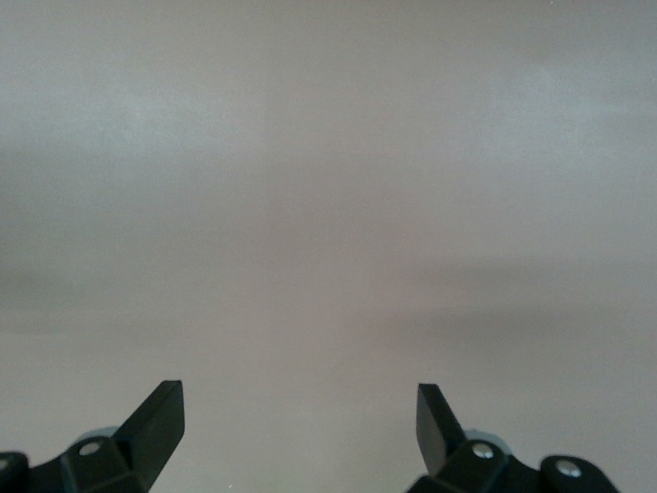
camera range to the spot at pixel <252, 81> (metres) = 0.503
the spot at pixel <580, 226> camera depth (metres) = 0.535
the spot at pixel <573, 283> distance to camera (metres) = 0.545
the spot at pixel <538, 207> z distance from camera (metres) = 0.531
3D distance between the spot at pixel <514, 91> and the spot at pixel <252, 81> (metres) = 0.339
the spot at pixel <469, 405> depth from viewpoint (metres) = 0.566
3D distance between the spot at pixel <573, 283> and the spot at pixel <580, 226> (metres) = 0.080
